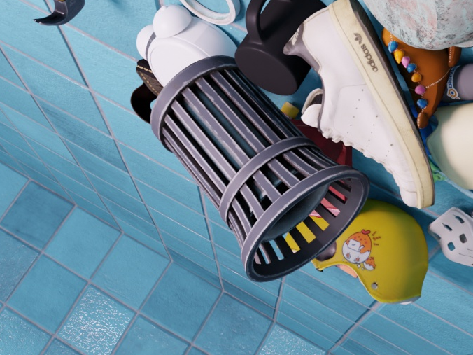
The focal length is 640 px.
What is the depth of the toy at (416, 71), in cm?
60.4
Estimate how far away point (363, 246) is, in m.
0.945
